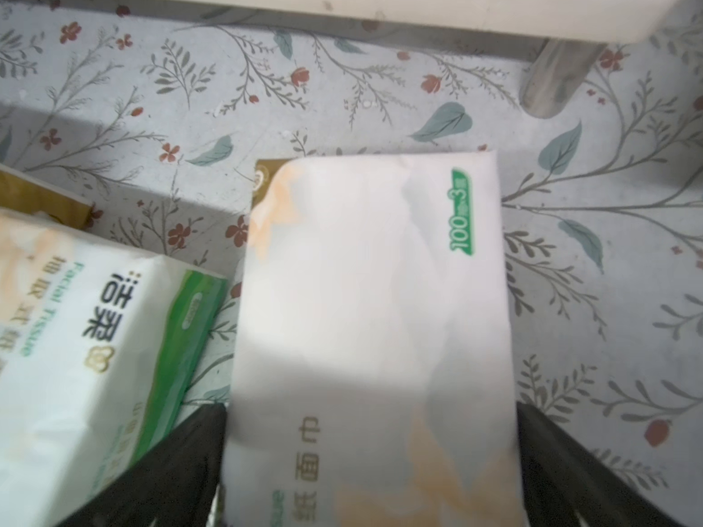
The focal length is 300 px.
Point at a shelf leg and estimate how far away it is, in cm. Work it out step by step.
Position in the image: (551, 80)
Opposite edges: (536, 59), (578, 87)
Size in the image = sqrt((578 - 536)^2 + (87 - 59)^2) = 50 px
Actual size ≈ 2.3 cm
Depth = focal length * actual size / size in the image = 300 * 2.3 / 50 = 13.8 cm
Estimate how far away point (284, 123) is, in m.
0.177
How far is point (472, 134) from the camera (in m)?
0.164
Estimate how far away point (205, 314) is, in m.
0.144
